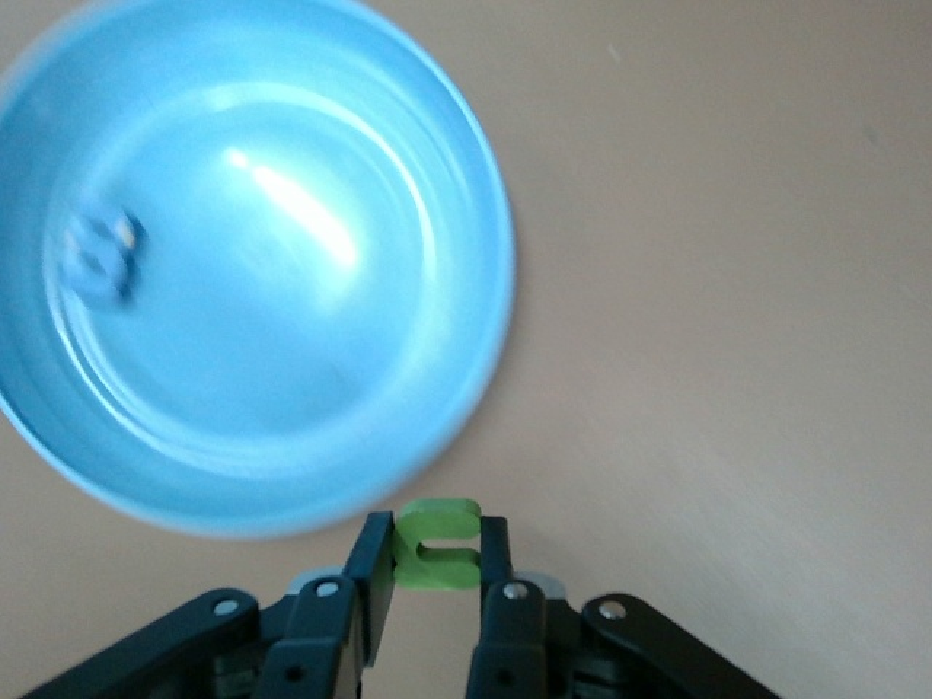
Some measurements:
Query: Exchanging the small green letter near (440, 519) with the blue letter near (99, 257), does the blue letter near (99, 257) travel toward the image's right or left side?
Result: right
Query: Cropping away the lower part of the picture bit by bit, which of the small green letter near (440, 519) or the blue letter near (99, 257) is the last to remain?
Result: the blue letter
Query: Viewing this image upside down (turned, not mirrored), which side of the blue letter near (99, 257) is the small green letter near (440, 519) on, left or right?
Result: left
Query: In a coordinate system for this image where y increases upward, would the small green letter near (440, 519) get a lower y value than the blue letter near (99, 257)?
Result: yes
